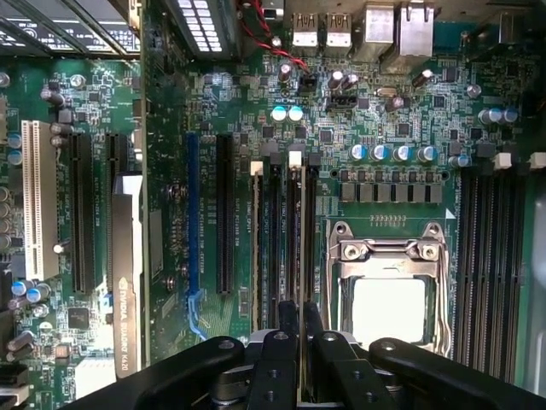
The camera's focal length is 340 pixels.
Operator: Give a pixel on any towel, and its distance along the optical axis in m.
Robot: Towel not visible
Operator: Work out how far the point at (374, 178) is from the point at (473, 290).
Robot: 0.092 m
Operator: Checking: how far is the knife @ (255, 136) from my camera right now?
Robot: Not in frame
